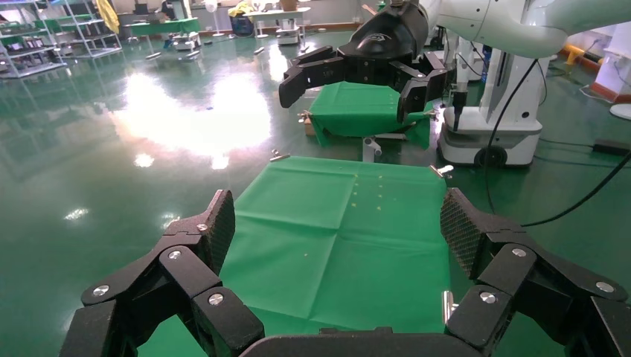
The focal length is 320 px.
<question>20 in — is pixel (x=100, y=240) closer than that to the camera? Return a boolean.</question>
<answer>False</answer>
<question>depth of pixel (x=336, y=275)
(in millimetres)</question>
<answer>~719 mm.</answer>
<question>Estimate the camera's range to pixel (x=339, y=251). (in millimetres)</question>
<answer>~779 mm.</answer>
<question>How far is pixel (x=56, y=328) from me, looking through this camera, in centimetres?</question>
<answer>~100.2 cm.</answer>
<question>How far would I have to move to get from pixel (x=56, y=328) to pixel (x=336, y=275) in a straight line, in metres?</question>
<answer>~0.934 m.</answer>
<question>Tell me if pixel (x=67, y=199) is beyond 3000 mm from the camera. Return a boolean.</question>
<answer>False</answer>
